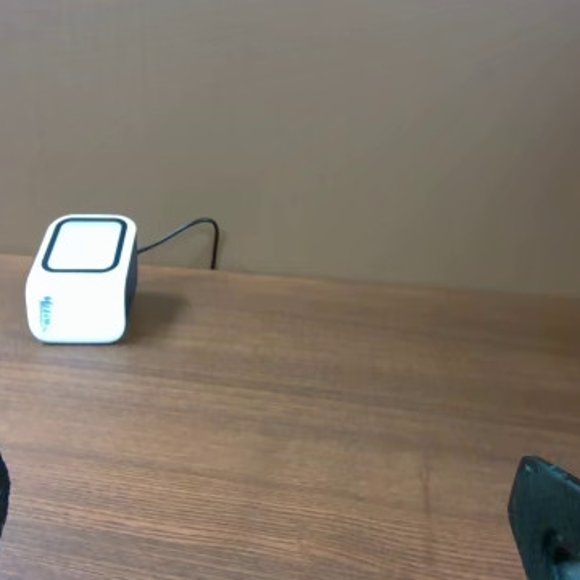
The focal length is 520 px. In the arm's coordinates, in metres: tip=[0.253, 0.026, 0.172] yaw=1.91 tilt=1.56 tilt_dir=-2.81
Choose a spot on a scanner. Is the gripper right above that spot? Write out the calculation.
Scanner: at (81, 282)
Where the gripper would land: below the image
Error right in the image ≈ -0.158 m
Error up in the image ≈ 0.356 m
Image right, in the arm's axes = (cos(yaw), sin(yaw)) = (cos(1.91), sin(1.91)) = (-0.333, 0.943)
Image up, in the arm's axes = (-sin(yaw), cos(yaw)) = (-0.943, -0.333)
Move = error right * image right + error up * image up = -0.158 * (-0.333, 0.943) + 0.356 * (-0.943, -0.333) = (-0.283, -0.268) m
Target = tip + move = (0.253, 0.026) + (-0.283, -0.268) = (-0.030, -0.242) m
Length of the move = sqrt((-0.283)^2 + (-0.268)^2) = 0.390 m
Lined up (within 0.02 m)? 0.390 >= 0.02, so no
